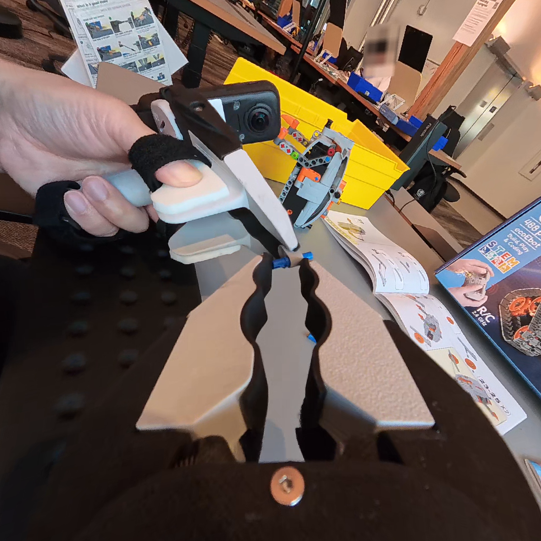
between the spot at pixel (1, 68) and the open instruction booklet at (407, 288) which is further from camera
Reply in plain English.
Comparing the spot at pixel (1, 68) with the open instruction booklet at (407, 288), the object at greater depth is the open instruction booklet at (407, 288).
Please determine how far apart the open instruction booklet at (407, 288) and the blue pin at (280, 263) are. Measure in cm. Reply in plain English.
The open instruction booklet at (407, 288) and the blue pin at (280, 263) are 30.3cm apart.
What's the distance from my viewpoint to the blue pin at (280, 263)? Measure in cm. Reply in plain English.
Seen from the camera, the blue pin at (280, 263) lies at a depth of 14.9cm.
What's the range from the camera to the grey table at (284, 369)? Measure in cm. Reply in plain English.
By my estimate, the grey table at (284, 369) is 22.2cm from the camera.
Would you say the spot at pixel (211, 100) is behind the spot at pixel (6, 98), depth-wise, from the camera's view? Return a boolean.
true
